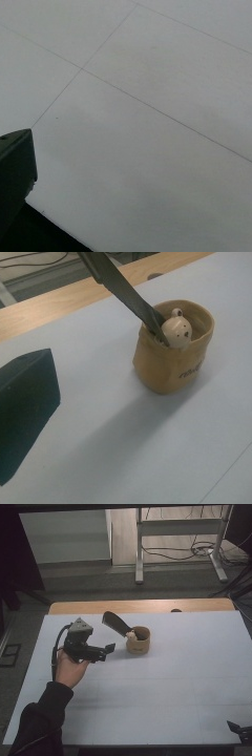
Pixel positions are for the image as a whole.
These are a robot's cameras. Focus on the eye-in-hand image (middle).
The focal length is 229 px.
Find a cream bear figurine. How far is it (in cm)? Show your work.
Pixel: (178, 331)
Endpoints: (171, 317), (186, 347)
Apparent span = sqrt((186 - 171)**2 + (347 - 317)**2) = 34 px
Physical span ~ 2.9 cm
Depth = focal length * physical span / apparent span = 229 * 2.9 / 34 = 19.5 cm
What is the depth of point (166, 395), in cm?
27.1
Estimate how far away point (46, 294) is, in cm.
39.8
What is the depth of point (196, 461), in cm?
22.8
